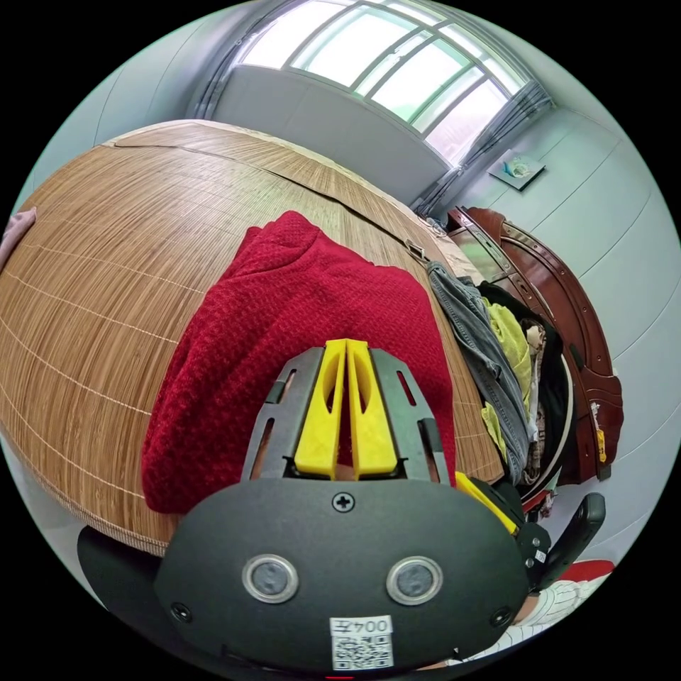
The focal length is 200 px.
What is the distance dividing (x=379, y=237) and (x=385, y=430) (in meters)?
0.697

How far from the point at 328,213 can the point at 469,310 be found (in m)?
0.515

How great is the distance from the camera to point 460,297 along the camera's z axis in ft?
1.848

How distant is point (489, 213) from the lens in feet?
4.744

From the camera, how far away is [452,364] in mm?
463

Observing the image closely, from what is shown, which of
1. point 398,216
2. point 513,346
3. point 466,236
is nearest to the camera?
point 513,346

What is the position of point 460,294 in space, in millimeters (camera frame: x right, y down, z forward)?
(376, -164, 565)

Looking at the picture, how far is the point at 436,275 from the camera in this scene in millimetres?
640

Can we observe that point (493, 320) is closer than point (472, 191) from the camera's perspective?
Yes

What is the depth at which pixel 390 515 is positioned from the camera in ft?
0.136

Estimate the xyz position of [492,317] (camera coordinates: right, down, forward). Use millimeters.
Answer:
(522, -99, 576)

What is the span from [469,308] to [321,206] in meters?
0.552

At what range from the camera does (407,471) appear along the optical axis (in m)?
0.058

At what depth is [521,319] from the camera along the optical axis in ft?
1.815

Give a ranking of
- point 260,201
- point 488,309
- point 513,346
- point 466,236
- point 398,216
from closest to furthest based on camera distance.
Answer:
1. point 260,201
2. point 513,346
3. point 488,309
4. point 398,216
5. point 466,236

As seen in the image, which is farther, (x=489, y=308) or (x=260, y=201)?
(x=489, y=308)

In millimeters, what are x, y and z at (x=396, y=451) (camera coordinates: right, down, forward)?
(19, 38, 65)

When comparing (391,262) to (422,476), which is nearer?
(422,476)

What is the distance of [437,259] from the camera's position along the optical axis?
0.952m

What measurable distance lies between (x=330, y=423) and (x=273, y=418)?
0.078ft

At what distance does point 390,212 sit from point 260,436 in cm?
123.6

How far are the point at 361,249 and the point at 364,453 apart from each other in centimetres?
52.6

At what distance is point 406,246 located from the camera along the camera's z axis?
736 mm
